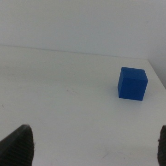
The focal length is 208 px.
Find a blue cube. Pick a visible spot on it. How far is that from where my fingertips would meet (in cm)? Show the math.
Where the fingertips would meet: at (98, 138), depth ≈ 11.9 cm
Blue cube: at (132, 83), depth ≈ 43.2 cm
Ahead = object depth - fingertip depth = 43.2 - 11.9 = 31.3 cm
Right of the fingertips ≈ 8.9 cm
Down from the fingertips ≈ -3.0 cm
Total distance = sqrt(ahead^2 + right^2 + down^2) = sqrt(31.3^2 + 8.9^2 + (-3.0)^2) = 32.7 cm
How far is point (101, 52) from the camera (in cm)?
66.0
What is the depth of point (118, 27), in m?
0.622
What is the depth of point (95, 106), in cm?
41.7
